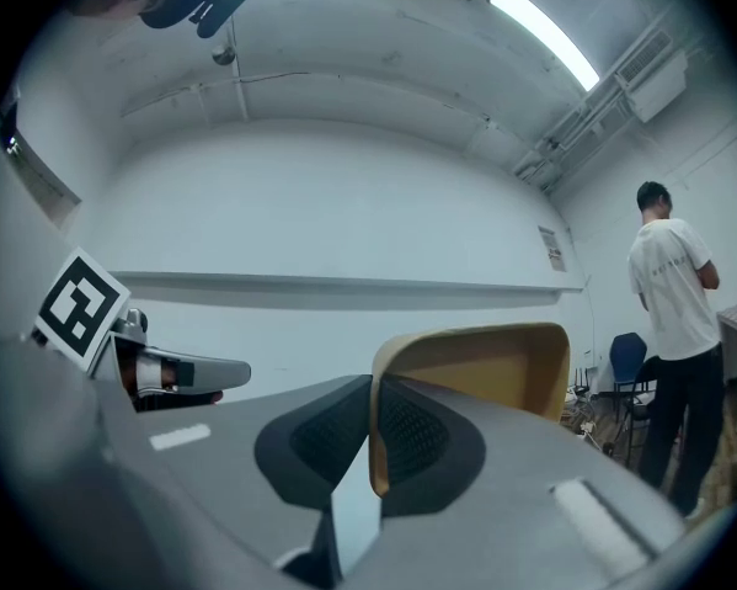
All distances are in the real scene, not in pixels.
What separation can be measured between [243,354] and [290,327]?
33.7 centimetres

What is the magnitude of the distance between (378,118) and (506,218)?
1.567 meters

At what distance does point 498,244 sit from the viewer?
1.316 metres

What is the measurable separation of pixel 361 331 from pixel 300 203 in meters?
0.898

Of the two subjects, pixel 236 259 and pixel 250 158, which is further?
pixel 250 158

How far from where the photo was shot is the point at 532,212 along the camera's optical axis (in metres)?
1.591

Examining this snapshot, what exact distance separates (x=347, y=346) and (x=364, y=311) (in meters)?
0.242

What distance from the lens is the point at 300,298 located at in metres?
1.110

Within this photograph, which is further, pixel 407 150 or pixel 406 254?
pixel 407 150

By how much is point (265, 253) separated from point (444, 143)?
6.753ft

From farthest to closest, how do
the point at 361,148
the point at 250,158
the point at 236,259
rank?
the point at 361,148 > the point at 250,158 > the point at 236,259

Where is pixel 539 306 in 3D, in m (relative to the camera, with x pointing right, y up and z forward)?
(1.693, -0.125, 1.435)

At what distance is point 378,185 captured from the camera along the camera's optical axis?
48.70 inches

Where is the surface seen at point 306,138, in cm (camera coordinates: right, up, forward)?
(-53.7, 131.2, 125.0)

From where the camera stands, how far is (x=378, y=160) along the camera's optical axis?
1.309 m

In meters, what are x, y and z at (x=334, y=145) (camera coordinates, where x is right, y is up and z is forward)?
(-0.299, 1.225, 1.273)

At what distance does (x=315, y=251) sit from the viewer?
3.371ft

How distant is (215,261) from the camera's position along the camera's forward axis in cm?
91.0

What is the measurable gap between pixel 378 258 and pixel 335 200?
0.497 meters

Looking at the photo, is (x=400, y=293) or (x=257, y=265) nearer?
(x=257, y=265)

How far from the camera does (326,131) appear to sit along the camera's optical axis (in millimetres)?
1313

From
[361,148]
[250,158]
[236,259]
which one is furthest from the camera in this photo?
[361,148]

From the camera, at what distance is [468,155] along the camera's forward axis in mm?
1592
